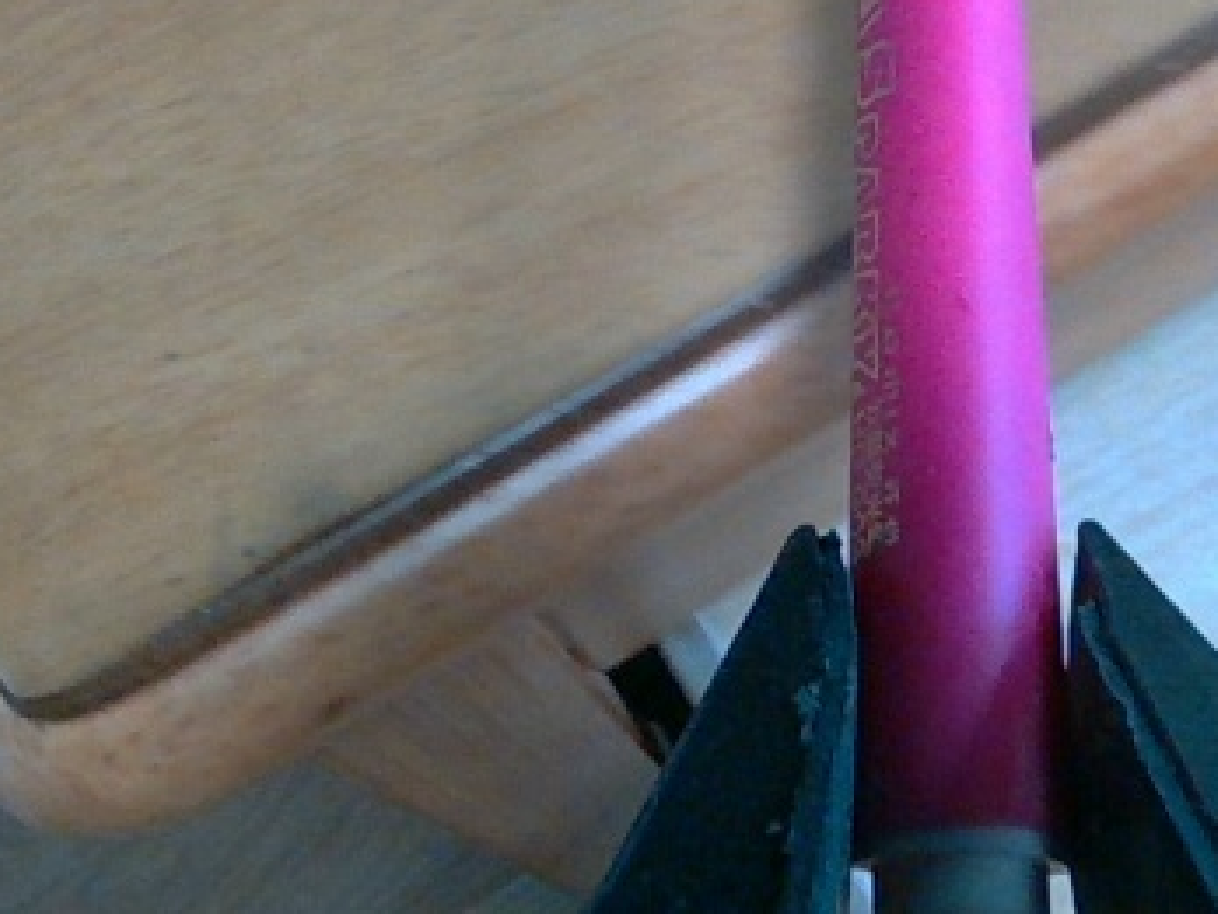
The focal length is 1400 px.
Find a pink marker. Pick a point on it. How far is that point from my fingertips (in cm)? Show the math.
Where the fingertips would meet: pixel (919, 610), depth ≈ 10.2 cm
Pink marker: pixel (950, 295), depth ≈ 10.6 cm
Forward = object depth - fingertip depth = 10.6 - 10.2 = 0.4 cm
Right of the fingertips ≈ 0.3 cm
Down from the fingertips ≈ -2.3 cm
Straight-line distance = sqrt(forward^2 + right^2 + down^2) = sqrt(0.4^2 + 0.3^2 + (-2.3)^2) = 2.4 cm
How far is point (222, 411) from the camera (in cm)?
14.2
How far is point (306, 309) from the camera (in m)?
0.147
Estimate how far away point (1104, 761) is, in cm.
8.1
